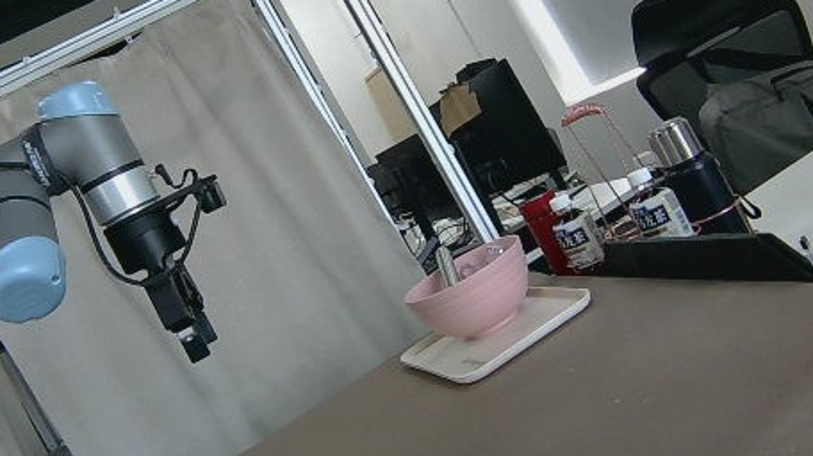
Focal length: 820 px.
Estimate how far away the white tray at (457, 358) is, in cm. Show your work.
Real size ≈ 25.8 cm
Edges: (425, 370), (588, 294)
Size in pixels = √((588 - 425)² + (370 - 294)²) = 180 px
Distance = focal length · real size / size in pixels = 820 · 25.8 / 180 = 117.5 cm
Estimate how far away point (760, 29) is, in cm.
246.9
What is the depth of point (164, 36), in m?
2.00
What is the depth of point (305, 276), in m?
1.98
